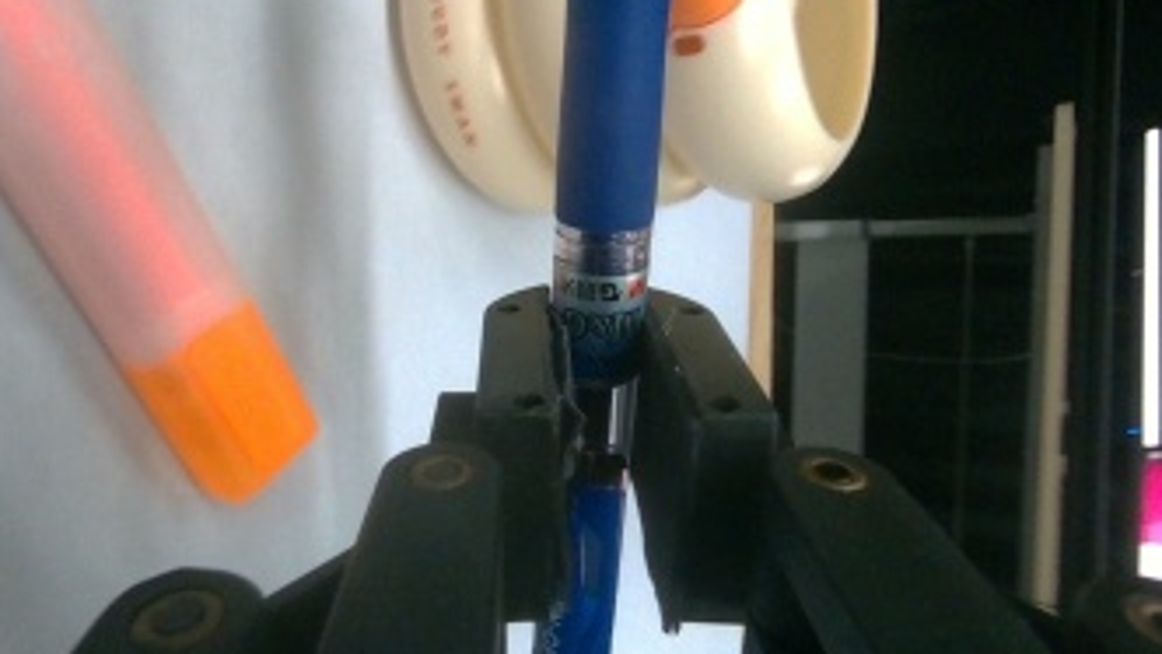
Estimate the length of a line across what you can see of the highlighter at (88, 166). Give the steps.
Actual size ≈ 3.0 cm
Edges: (17, 215), (153, 124)
Size in the image = √((153 - 17)² + (215 - 124)²) = 164 px
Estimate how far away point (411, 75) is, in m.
0.190
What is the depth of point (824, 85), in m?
0.209
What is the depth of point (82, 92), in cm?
12.6
